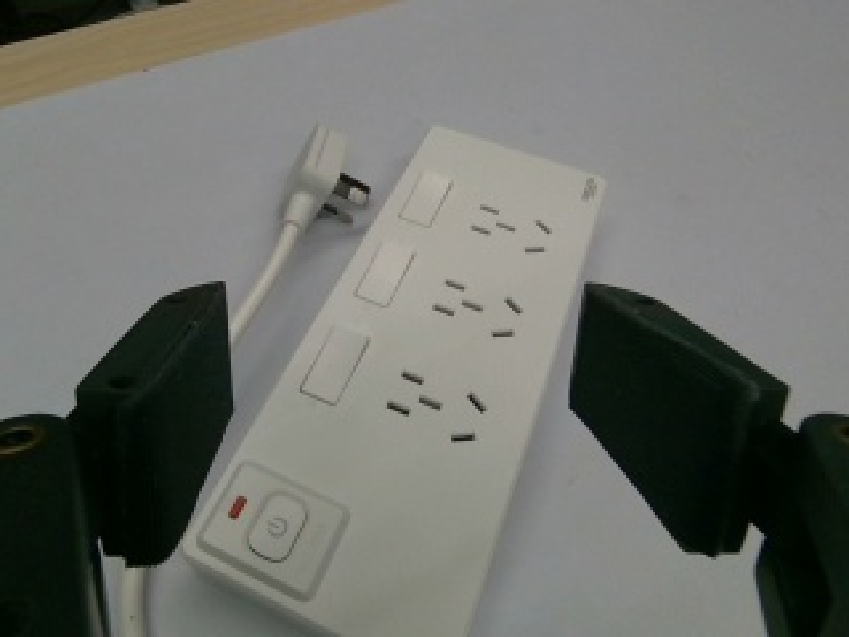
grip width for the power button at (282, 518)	14 mm
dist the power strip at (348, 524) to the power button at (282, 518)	20 mm
